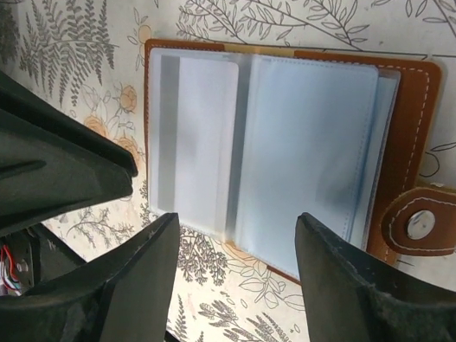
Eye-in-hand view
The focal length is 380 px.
What lateral correction lines the TCP up with the brown card holder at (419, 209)? Roughly is fine.
=> 6 cm right.
